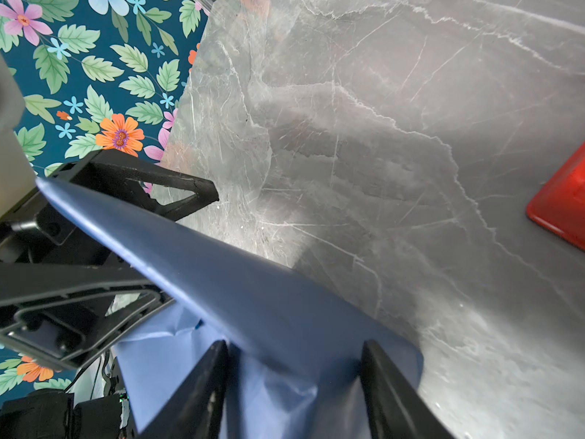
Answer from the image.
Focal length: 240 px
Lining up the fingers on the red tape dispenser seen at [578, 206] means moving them 11.6 cm right and 4.5 cm up.
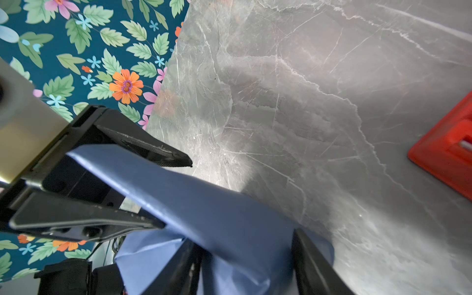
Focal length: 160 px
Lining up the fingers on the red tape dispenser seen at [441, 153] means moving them 11.7 cm right and 3.8 cm up.
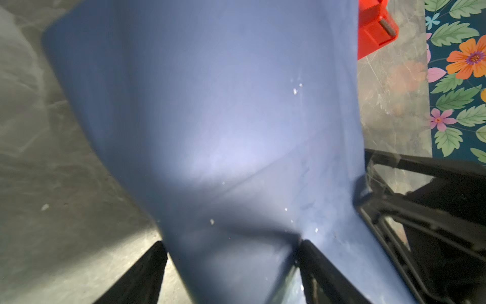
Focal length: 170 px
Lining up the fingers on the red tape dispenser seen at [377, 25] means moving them 14.0 cm right and 11.7 cm up.
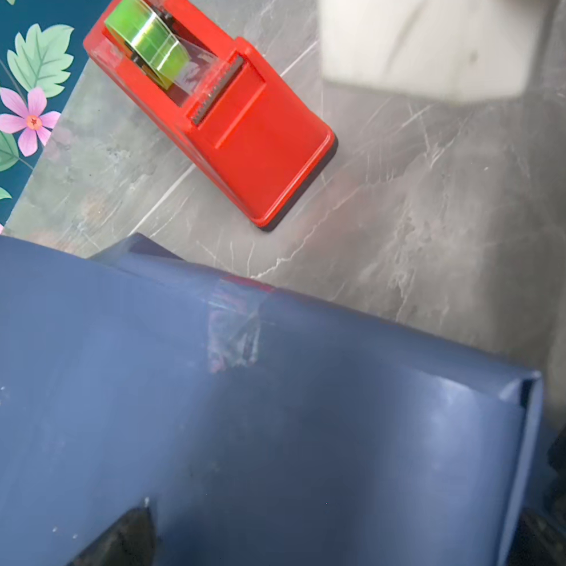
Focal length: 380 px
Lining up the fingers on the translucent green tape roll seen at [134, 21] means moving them 9.8 cm left and 12.4 cm up.
